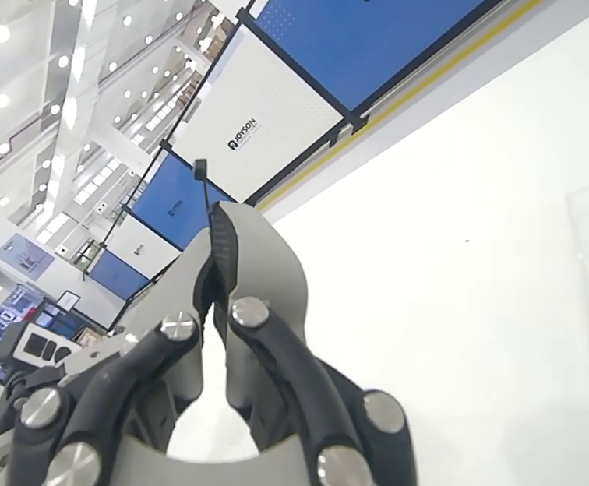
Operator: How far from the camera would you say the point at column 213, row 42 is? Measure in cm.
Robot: I'd estimate 597.3 cm.
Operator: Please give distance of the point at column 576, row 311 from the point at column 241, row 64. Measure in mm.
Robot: Close to 2556 mm.
